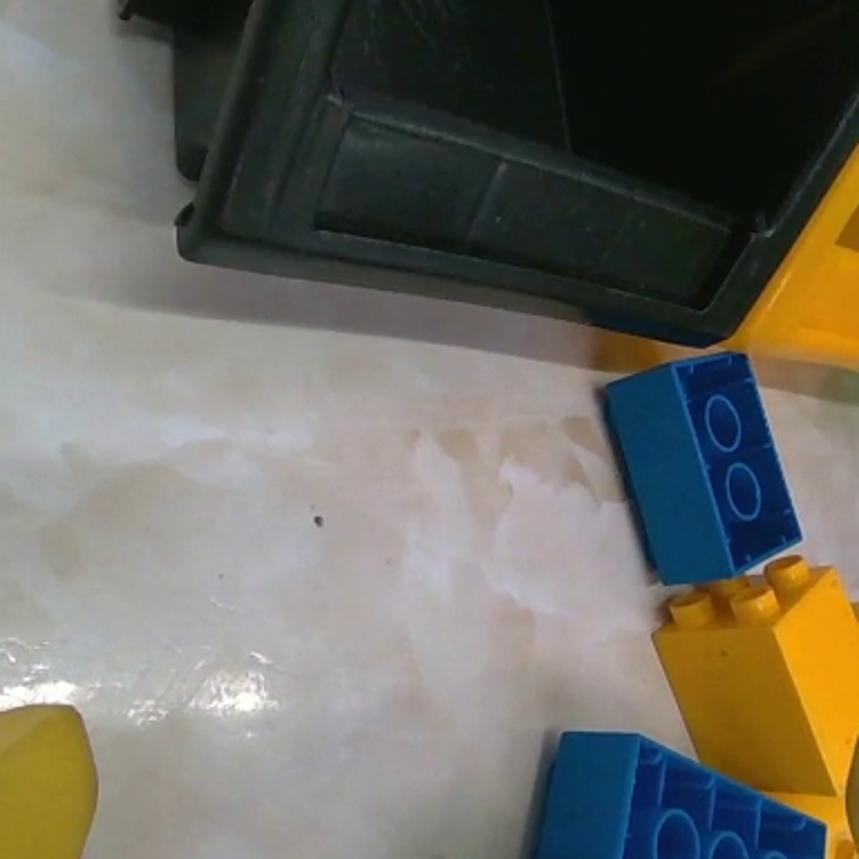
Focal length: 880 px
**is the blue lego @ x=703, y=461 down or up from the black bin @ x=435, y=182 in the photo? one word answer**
down

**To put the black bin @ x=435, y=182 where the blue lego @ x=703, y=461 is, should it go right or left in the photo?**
right

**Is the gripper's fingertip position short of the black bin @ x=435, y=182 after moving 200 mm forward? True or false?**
False

